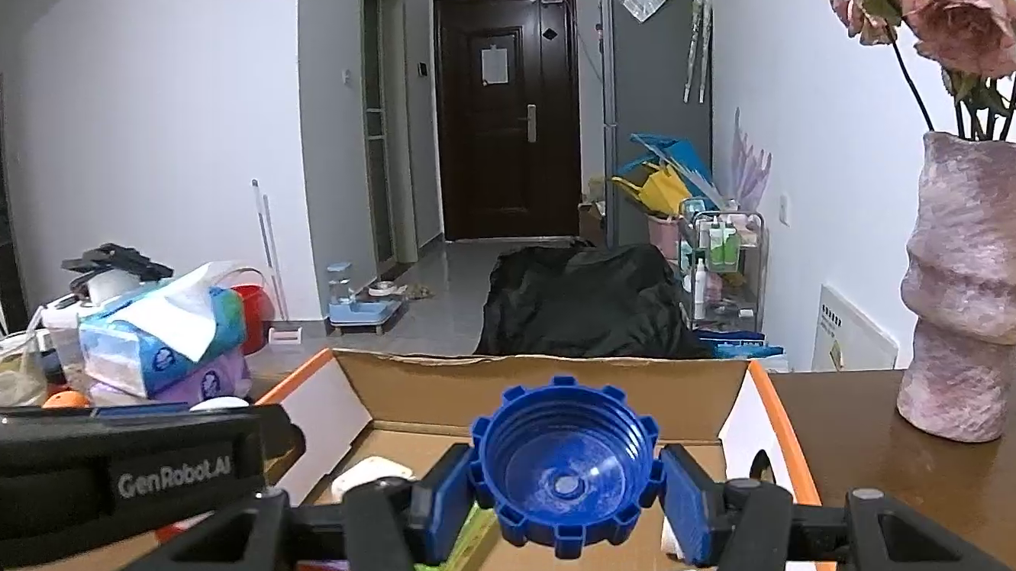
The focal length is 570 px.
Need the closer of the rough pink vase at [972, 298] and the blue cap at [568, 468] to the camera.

Going with the blue cap.

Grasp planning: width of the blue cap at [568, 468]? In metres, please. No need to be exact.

Around 0.05 m, I'd say.

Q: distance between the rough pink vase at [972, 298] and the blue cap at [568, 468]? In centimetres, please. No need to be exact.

35 cm

